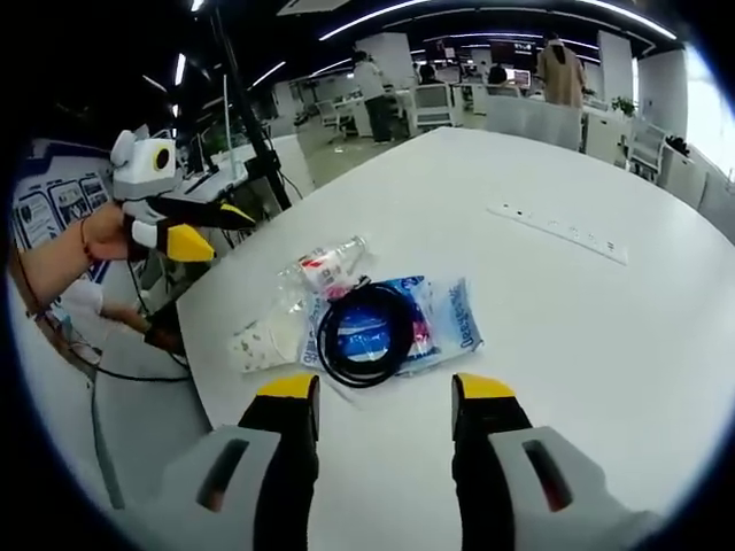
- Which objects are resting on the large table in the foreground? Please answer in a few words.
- Clear plastic bottle, patterned white cup-like item, coiled black cable, blue plastic packet, white power strip
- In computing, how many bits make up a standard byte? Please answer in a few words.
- Eight bits
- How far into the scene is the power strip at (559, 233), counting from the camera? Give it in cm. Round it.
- 34 centimeters
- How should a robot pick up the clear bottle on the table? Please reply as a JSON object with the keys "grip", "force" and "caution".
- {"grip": "close the jaws around the sides of the bottle", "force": "gentle", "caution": "avoid crushing the thin plastic or disturbing the nearby items"}
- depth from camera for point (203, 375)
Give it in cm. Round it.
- 27 centimeters
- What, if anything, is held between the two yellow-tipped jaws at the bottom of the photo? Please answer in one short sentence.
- The jaws are open and hold nothing.
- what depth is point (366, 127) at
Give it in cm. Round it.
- 375 centimeters
